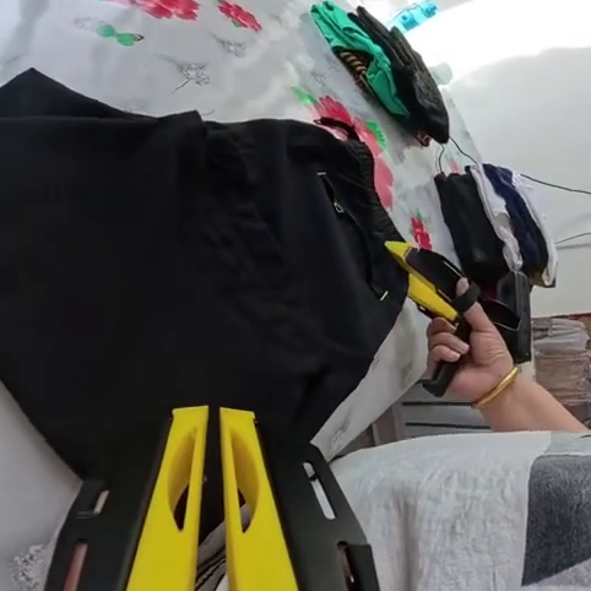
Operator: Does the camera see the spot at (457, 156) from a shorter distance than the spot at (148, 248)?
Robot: no
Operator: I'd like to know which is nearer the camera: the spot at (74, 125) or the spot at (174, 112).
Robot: spot at (74, 125)
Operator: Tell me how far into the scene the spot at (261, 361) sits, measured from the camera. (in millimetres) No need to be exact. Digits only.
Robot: 226
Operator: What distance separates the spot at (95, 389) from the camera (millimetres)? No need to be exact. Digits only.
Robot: 153
